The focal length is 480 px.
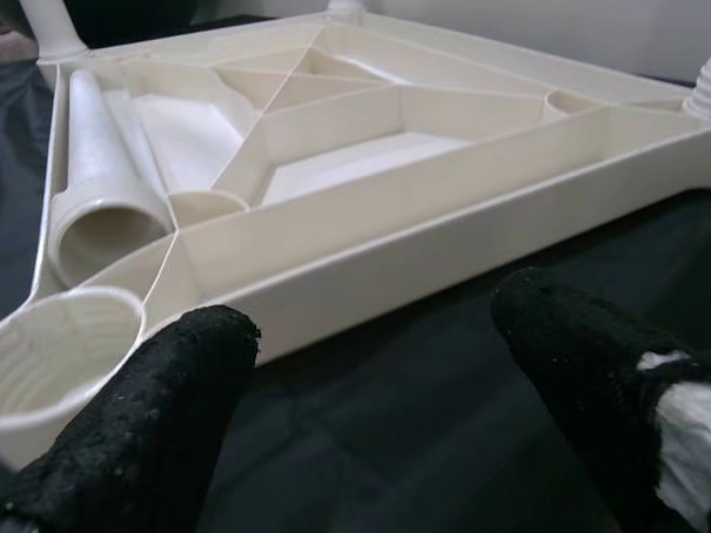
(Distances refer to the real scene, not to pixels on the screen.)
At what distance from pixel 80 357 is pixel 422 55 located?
0.37 meters

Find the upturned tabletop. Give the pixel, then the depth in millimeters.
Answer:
(370, 213), 209 millimeters

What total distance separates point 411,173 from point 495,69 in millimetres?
191

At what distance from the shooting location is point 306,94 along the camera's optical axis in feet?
1.19

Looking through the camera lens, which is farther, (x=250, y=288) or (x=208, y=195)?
(x=208, y=195)

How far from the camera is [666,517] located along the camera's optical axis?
60mm

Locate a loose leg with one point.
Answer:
[106,194]

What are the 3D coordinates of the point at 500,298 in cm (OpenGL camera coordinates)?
(3.0, -0.7, -10.1)

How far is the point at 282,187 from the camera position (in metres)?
0.28

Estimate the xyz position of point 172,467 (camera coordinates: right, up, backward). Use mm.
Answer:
(-24, -27, -64)

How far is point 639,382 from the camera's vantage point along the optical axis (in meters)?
0.06

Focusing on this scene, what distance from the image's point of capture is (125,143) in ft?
0.91

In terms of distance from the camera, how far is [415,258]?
175 millimetres

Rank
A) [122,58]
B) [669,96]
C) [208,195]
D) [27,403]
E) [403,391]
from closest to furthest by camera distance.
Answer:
[27,403], [403,391], [208,195], [669,96], [122,58]

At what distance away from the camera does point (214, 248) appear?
185 mm

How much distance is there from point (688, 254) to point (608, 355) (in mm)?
184

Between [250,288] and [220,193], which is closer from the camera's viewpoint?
[250,288]

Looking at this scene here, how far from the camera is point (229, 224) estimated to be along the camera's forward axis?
187 mm

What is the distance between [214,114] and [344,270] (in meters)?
0.28
